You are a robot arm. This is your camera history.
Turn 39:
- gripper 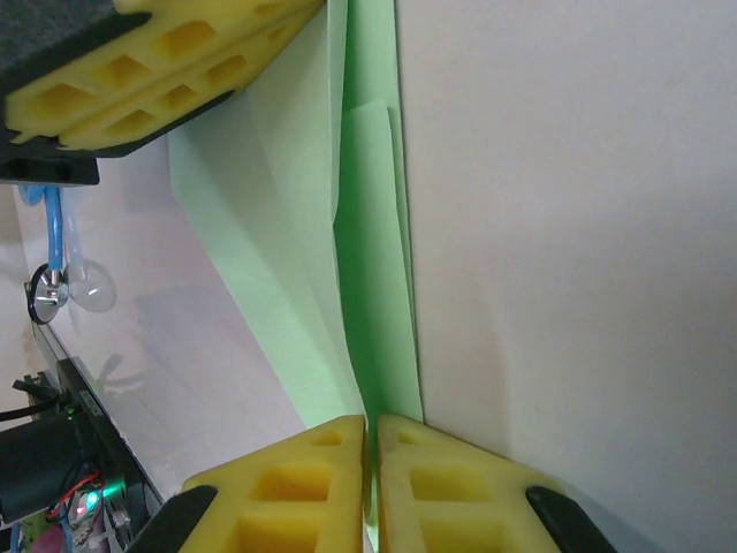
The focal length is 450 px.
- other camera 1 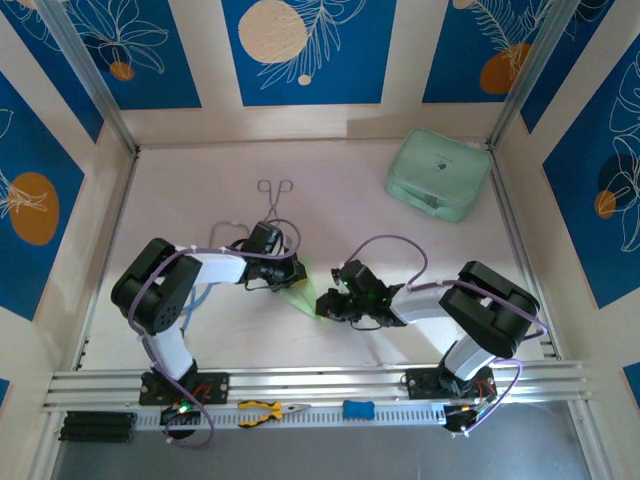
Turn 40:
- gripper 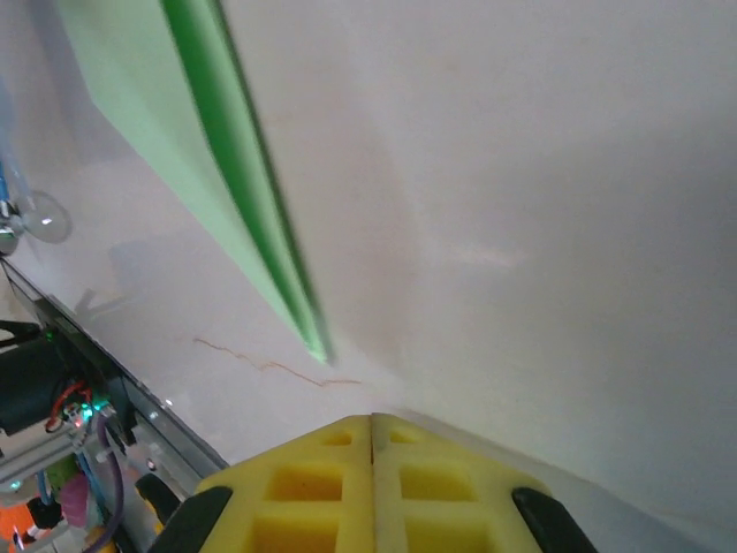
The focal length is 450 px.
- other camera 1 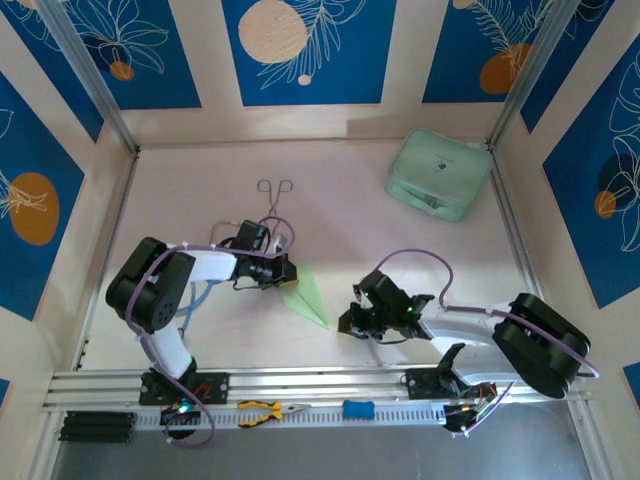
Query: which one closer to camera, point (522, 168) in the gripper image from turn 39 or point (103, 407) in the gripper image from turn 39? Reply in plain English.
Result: Closer: point (522, 168) in the gripper image from turn 39
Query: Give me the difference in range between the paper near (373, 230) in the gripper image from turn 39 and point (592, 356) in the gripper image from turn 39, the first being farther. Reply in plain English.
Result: 2.3 cm farther.
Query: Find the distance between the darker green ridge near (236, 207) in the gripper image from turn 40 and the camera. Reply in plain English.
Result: The darker green ridge near (236, 207) in the gripper image from turn 40 sits about 11.6 cm away.
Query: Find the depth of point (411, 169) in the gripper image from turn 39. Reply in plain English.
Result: 7.8 cm, roughly.
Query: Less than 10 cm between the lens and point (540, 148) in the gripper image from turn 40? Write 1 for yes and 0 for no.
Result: 1
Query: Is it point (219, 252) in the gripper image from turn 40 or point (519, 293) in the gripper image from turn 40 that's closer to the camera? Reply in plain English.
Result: Closer: point (519, 293) in the gripper image from turn 40
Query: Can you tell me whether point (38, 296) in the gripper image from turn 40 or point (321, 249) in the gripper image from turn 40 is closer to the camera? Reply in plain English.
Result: Closer: point (321, 249) in the gripper image from turn 40
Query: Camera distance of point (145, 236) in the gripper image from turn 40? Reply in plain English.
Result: I'd estimate 17.3 cm.
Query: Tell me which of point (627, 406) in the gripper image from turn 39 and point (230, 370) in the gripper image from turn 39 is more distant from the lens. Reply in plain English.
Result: Point (230, 370) in the gripper image from turn 39, by depth.
